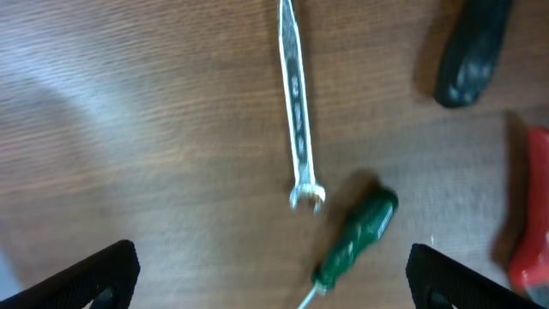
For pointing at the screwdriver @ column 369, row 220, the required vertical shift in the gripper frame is down.
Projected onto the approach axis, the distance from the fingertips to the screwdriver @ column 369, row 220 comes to 1.9 inches.
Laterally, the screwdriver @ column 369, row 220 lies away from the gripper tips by 2.1 inches right.
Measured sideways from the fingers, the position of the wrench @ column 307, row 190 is 0.8 inches right.
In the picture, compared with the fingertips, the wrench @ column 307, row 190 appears higher.
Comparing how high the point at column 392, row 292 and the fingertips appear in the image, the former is lower.
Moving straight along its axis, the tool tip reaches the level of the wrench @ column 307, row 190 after 2.5 inches.
